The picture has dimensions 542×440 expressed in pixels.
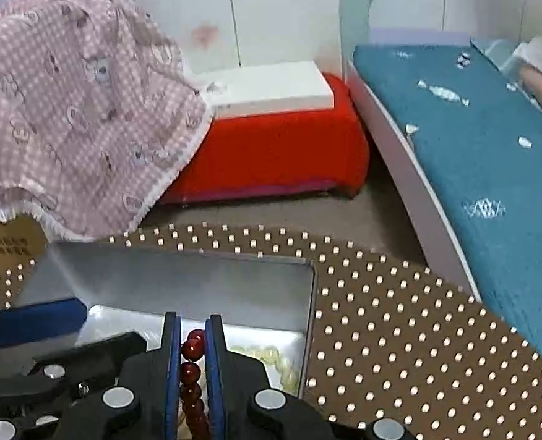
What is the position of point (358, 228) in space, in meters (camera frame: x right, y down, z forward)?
(0.290, 0.026, 1.241)

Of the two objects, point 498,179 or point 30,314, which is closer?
point 30,314

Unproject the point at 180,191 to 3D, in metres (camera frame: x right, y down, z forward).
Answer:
(-0.290, -0.094, 1.216)

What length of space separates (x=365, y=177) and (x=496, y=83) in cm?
58.6

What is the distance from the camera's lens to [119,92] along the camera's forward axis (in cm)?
94.1

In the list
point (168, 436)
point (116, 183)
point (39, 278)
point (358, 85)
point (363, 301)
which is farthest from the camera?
point (358, 85)

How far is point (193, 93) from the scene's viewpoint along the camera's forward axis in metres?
1.077

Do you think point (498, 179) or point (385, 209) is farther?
point (385, 209)

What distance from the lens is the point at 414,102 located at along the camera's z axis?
0.969 m

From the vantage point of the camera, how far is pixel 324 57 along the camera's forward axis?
1314 millimetres

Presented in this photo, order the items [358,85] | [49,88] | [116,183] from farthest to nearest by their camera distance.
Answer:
[358,85]
[116,183]
[49,88]

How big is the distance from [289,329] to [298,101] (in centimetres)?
98.6

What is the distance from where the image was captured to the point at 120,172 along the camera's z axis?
970 mm

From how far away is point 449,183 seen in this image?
28.90 inches

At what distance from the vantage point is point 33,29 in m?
0.617

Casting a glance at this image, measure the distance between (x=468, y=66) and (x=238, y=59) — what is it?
833 mm

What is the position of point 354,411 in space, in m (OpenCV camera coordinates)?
(0.048, 0.098, 0.179)

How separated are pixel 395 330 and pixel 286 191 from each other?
1079mm

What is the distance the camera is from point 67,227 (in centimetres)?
70.8

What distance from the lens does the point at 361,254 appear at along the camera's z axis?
0.838 ft

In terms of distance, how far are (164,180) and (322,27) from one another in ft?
2.546

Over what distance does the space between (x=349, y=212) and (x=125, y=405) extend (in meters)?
1.259

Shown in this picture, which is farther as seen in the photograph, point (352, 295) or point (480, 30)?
point (480, 30)
